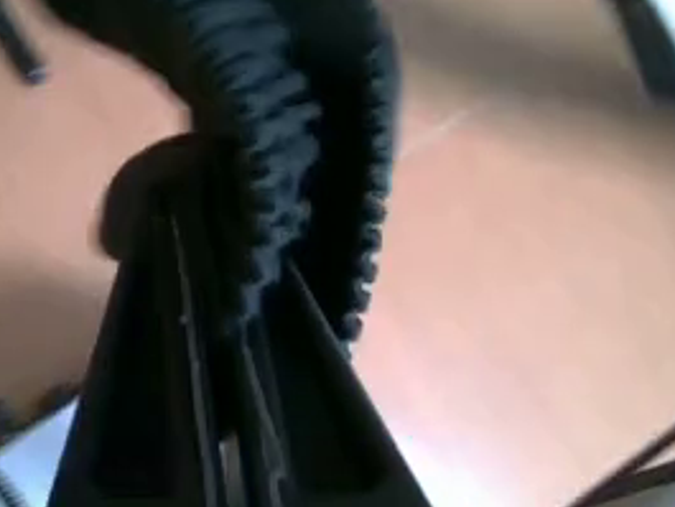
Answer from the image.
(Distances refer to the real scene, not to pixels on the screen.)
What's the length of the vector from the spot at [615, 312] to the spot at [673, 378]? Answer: 6.4 in
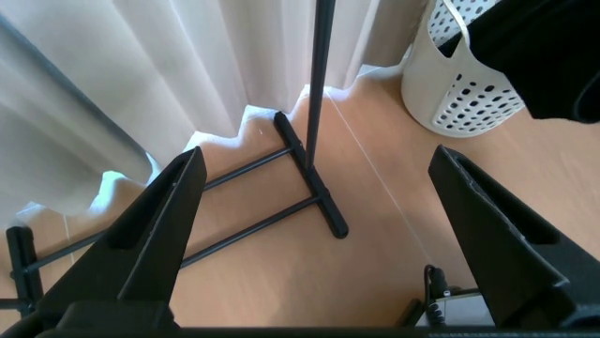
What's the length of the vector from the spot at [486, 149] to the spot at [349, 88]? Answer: 18.2 in
